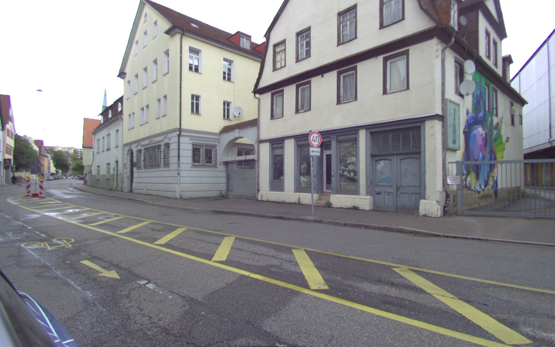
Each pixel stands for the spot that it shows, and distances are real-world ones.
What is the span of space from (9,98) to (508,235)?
65874 mm

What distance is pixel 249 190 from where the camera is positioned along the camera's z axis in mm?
22869

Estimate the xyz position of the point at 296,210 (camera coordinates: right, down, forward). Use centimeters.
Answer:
(104, 165, 1273)

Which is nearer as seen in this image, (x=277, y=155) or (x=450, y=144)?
(x=450, y=144)

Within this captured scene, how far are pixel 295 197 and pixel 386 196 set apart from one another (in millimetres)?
4777

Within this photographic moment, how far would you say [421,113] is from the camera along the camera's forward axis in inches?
428

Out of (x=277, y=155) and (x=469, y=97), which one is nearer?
(x=469, y=97)

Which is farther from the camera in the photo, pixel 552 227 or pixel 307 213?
pixel 307 213

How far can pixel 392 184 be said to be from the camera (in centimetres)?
1193

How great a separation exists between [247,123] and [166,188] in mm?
7136

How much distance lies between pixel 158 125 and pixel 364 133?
49.1 ft

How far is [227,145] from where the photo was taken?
20649 mm

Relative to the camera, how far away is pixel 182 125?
62.8 ft

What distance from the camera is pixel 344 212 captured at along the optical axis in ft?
38.6

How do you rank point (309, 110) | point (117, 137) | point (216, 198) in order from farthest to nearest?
point (117, 137) > point (216, 198) > point (309, 110)

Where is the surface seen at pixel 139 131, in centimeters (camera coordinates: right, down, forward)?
(-1111, -335, 2398)

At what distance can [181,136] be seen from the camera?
19218 mm

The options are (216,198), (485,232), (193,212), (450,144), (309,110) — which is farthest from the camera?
(216,198)

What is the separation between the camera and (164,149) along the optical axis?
20400 millimetres

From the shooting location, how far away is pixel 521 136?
790 inches

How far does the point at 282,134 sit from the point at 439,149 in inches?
318

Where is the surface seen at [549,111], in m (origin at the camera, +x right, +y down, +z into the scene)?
(30.24, -6.46, 31.57)

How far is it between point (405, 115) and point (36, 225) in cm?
1332
